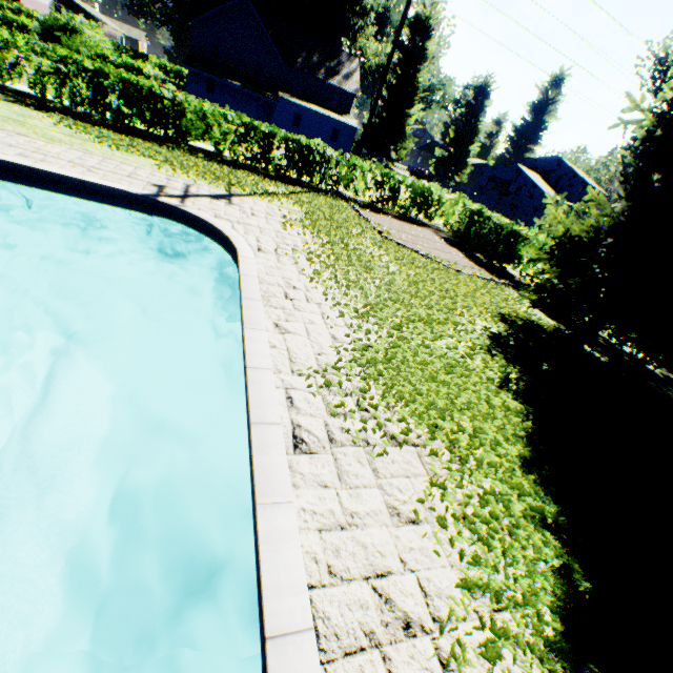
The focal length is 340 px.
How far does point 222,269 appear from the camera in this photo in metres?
7.72

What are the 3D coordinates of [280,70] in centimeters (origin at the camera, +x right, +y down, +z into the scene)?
(-694, -3275, 4150)

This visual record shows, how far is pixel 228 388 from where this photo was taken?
5855 millimetres

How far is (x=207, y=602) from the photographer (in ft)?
13.8

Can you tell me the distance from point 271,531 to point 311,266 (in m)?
5.75

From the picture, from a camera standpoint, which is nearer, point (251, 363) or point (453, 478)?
point (453, 478)

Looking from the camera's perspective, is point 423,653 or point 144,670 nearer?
point 423,653

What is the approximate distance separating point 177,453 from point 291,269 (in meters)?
4.01

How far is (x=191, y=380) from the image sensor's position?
745 cm

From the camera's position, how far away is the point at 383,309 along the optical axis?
668 cm

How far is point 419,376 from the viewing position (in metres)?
4.96

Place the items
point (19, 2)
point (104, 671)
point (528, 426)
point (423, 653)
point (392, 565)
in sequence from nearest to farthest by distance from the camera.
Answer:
1. point (423, 653)
2. point (392, 565)
3. point (104, 671)
4. point (528, 426)
5. point (19, 2)

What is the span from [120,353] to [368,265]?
241 inches

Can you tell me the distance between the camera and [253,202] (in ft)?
33.7

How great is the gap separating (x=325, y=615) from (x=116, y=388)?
6.14 metres

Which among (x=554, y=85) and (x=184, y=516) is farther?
(x=554, y=85)

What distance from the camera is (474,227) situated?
605 inches

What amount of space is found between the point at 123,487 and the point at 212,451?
4.64 ft

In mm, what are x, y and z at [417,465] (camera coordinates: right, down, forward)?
(877, 1385, 3619)

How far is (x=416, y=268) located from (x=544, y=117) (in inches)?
3231

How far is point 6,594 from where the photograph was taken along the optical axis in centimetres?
371

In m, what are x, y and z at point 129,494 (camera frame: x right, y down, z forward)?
(-3.07, 2.35, 5.00)

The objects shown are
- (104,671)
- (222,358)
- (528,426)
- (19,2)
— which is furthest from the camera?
(19,2)
